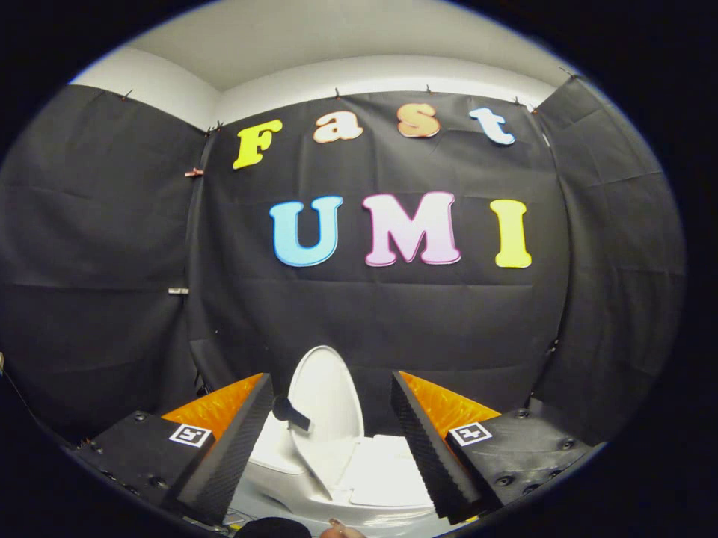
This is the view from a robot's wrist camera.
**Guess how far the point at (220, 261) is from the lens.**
approximately 103.5 cm

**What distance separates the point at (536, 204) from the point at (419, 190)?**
approximately 54.2 cm

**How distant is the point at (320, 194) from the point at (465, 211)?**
approximately 59.1 cm

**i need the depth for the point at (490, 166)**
approximately 87.1 cm

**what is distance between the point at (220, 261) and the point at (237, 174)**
approximately 53.2 cm

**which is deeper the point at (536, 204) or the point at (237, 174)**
the point at (237, 174)

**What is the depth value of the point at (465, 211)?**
approximately 86.8 cm

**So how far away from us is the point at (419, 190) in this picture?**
approximately 90.7 cm

